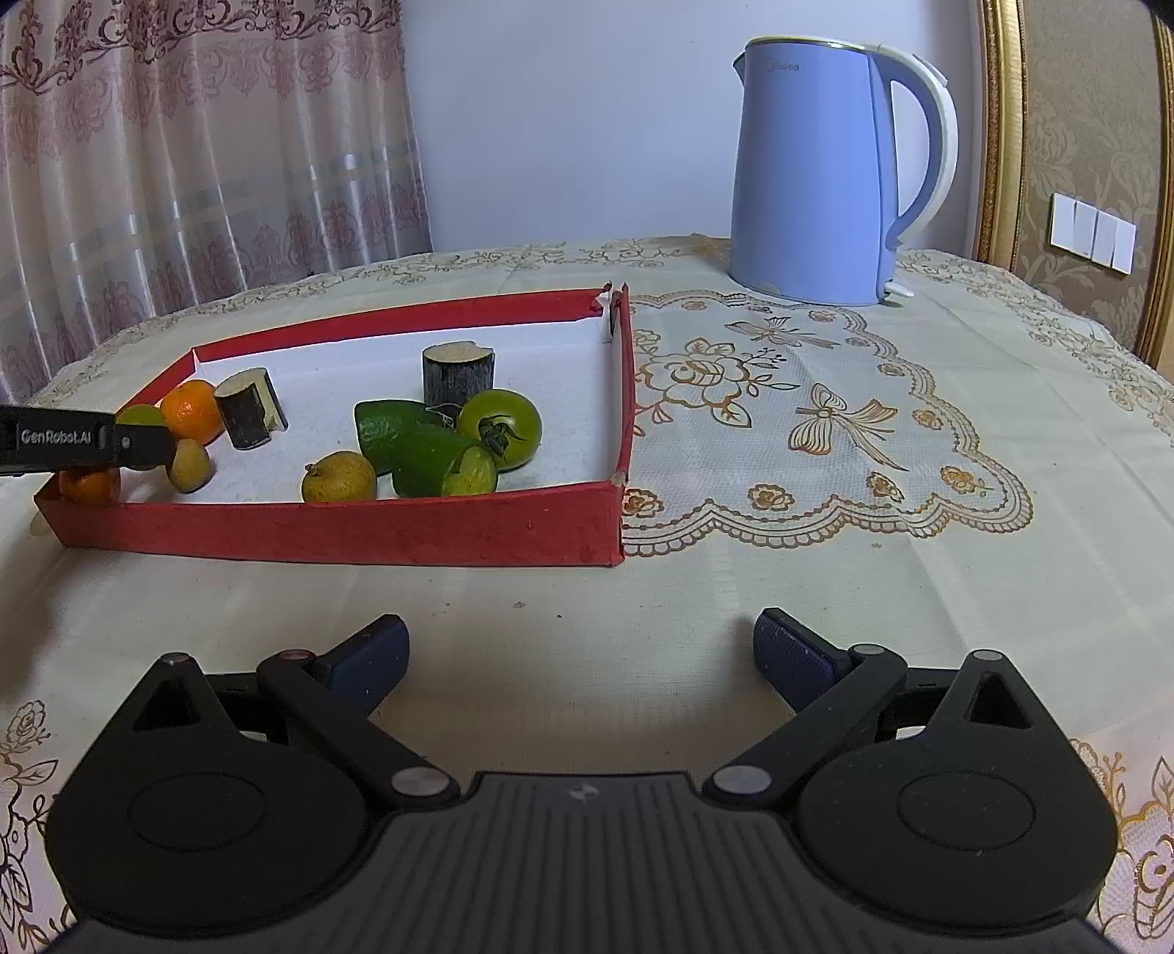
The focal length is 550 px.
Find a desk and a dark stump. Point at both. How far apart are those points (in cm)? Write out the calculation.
Desk: pixel (844, 529), depth ≈ 18.9 cm
Dark stump: pixel (457, 375), depth ≈ 24.5 cm
Difference across the image ≈ 16.9 cm
Depth difference = 24.5 − 18.9 = 5.6 cm
Distance = √(difference across the image² + depth difference²) = √(16.9² + 5.6²) = 17.8 cm
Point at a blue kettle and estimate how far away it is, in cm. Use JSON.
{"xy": [822, 177], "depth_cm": 34.8}
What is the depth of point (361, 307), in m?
0.456
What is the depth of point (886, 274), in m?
0.386
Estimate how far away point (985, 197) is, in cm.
58.0
